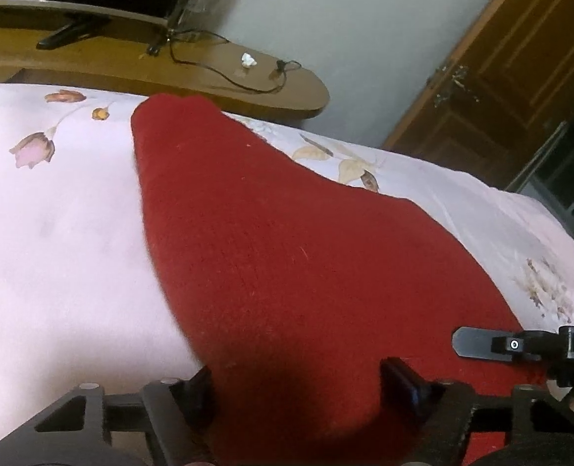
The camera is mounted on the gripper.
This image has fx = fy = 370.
<question>Hey, which is nearer the camera, the spot at pixel (10,287) or the spot at pixel (43,25)?</question>
<answer>The spot at pixel (10,287).</answer>
<question>Say the depth of the spot at pixel (572,166).</question>
<answer>Around 266.0 cm.</answer>
<question>Is distance camera to the spot at pixel (417,172) smaller than 70 cm?</question>
<answer>Yep.</answer>
<question>How much farther than the spot at pixel (119,255) is the spot at pixel (78,70) from the camera?</question>
<answer>Around 27.9 cm.</answer>
<question>What depth does the camera see the spot at pixel (422,62) at?</question>
<answer>Around 125.8 cm.</answer>
